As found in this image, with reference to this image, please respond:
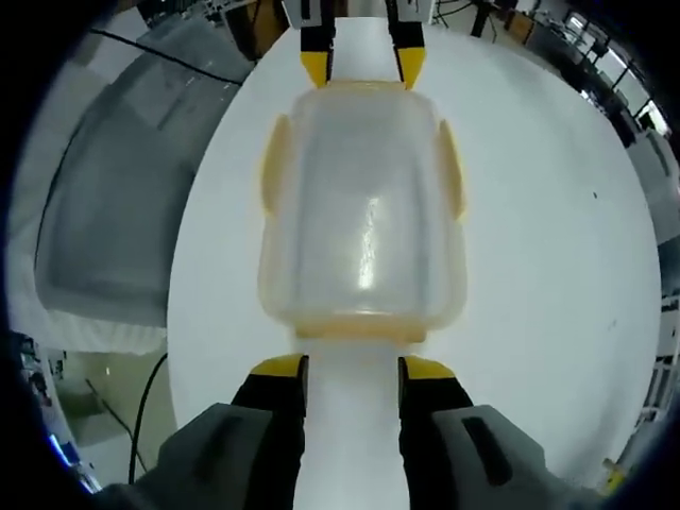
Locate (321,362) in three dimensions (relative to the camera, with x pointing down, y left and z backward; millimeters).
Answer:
(83, 22, -165)

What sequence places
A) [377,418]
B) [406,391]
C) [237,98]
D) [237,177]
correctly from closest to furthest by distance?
[406,391], [377,418], [237,177], [237,98]

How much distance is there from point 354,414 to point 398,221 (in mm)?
169

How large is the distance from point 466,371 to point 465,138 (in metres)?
0.24

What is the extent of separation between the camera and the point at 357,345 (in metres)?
0.17

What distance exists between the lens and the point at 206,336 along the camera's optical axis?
173 mm

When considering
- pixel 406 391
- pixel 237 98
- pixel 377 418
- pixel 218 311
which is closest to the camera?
pixel 406 391

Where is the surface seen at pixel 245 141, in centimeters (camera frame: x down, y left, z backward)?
(-13.7, 12.0, -21.8)

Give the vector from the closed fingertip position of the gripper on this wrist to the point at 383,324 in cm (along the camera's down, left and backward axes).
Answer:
(-0.4, -1.5, -4.2)

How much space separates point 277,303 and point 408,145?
0.20m

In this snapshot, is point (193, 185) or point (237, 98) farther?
point (237, 98)

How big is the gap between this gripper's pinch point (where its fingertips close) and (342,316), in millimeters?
49

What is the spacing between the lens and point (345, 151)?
0.21 m

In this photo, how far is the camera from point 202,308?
0.18 meters

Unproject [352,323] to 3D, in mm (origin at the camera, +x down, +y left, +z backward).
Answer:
(51, -3, -171)

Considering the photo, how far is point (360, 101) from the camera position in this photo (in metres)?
0.22

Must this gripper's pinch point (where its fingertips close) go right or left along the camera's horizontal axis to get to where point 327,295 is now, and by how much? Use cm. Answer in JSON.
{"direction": "left", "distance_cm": 2.8}

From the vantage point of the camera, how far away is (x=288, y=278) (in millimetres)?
181

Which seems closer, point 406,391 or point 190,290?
point 406,391

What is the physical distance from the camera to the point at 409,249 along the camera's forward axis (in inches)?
7.16

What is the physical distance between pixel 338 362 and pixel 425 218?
0.464ft

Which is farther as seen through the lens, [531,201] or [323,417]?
[531,201]

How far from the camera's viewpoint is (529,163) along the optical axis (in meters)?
0.20

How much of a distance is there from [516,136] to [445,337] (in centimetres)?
27.9

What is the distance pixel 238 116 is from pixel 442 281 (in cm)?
31.3

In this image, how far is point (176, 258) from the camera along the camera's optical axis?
192 mm

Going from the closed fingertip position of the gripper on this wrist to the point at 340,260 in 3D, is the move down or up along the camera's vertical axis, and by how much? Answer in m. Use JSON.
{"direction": "up", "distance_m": 0.053}
